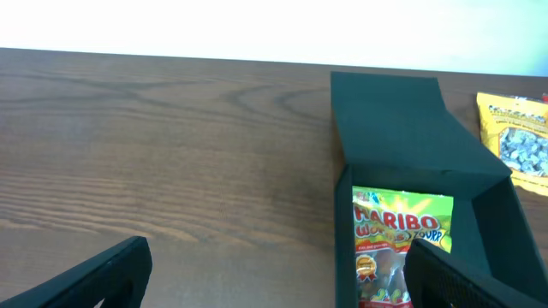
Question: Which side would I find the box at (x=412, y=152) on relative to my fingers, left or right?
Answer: right

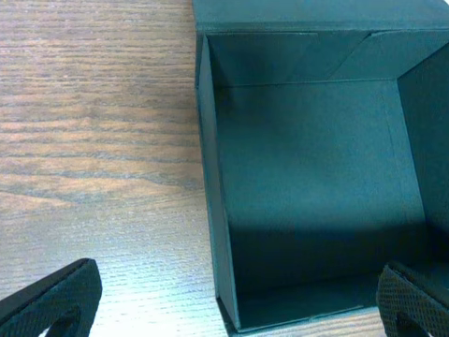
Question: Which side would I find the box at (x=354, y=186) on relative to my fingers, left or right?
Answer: right

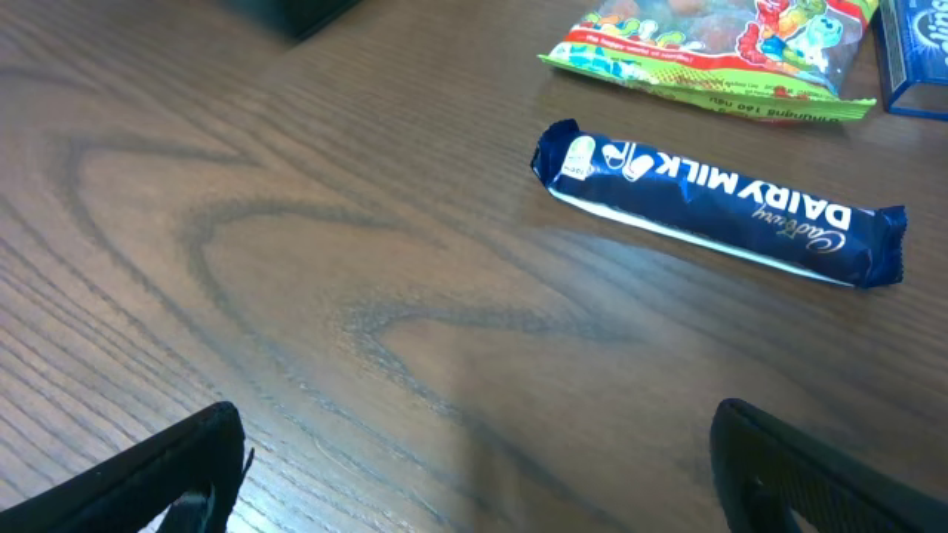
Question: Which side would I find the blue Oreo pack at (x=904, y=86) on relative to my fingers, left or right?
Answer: right

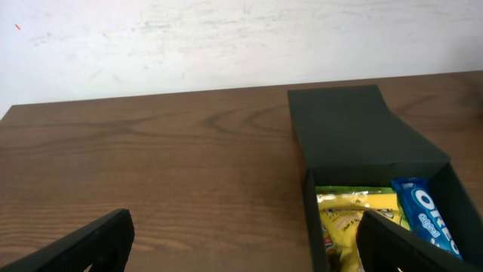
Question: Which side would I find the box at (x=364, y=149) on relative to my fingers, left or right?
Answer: right

